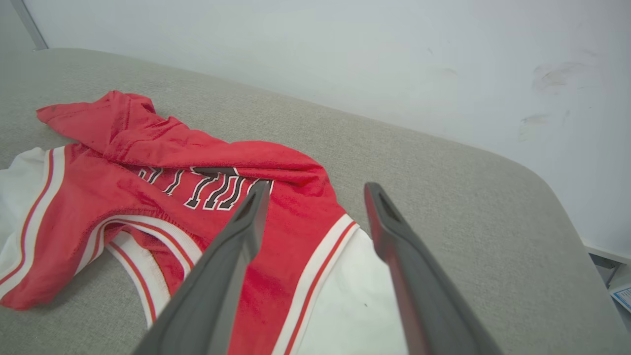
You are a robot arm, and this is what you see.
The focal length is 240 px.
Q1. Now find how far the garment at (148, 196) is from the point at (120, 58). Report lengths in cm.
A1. 46.9 centimeters.

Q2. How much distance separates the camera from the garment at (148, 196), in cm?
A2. 22.9 centimeters.

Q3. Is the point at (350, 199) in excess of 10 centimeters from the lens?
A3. Yep.

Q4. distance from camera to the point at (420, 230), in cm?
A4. 26.9 centimeters.

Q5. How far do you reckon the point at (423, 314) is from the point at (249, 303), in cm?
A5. 16.8 centimeters.

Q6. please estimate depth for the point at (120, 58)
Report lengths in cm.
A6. 50.5 centimeters.

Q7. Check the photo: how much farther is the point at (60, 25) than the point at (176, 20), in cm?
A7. 11.7 centimeters.

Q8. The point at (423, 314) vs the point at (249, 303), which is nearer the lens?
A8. The point at (423, 314).

